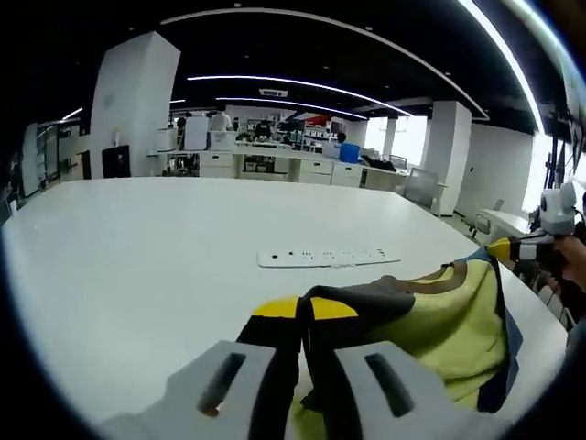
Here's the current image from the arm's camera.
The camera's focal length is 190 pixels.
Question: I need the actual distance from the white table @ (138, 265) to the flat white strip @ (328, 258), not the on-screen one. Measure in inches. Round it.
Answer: 14 in

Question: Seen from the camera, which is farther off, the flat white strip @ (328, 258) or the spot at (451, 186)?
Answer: The spot at (451, 186)

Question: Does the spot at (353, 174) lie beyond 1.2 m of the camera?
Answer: Yep

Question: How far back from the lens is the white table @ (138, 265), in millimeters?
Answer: 236 mm

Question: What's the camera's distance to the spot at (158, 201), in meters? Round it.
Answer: 0.50 m

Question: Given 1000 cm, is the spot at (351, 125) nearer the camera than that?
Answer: Yep

